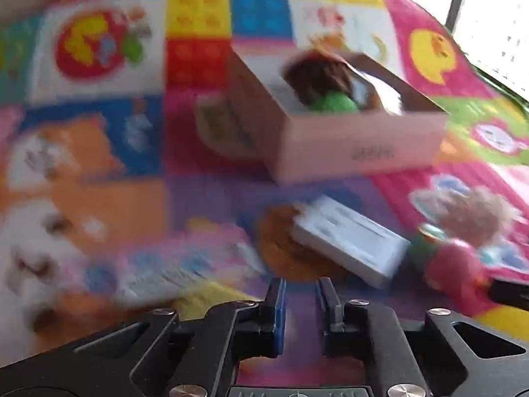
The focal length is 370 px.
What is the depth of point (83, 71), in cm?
42.2
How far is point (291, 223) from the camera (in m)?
0.298
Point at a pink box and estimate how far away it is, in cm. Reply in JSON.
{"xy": [299, 147], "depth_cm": 31.6}
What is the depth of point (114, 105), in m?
0.406
